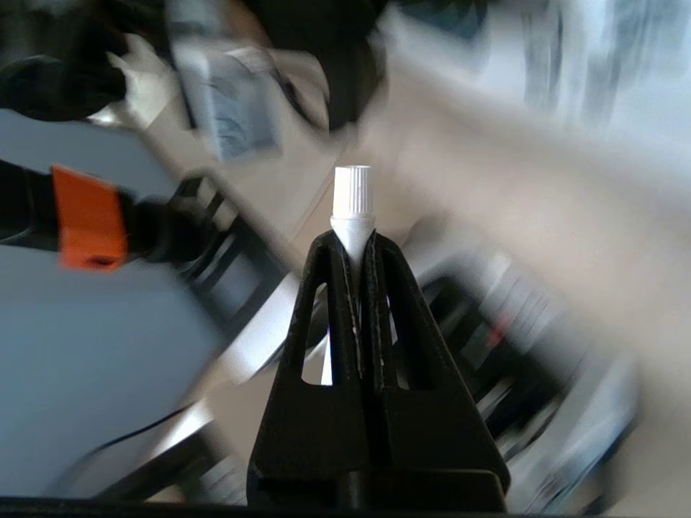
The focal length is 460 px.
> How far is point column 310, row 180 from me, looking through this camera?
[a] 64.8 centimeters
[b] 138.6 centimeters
b
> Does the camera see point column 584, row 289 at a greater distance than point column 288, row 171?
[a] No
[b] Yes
a
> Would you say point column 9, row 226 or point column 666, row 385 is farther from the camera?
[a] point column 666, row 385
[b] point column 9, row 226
b
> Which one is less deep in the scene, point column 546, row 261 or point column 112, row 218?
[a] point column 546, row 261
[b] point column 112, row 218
a
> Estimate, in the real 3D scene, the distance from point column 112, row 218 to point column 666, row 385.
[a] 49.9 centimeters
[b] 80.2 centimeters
a
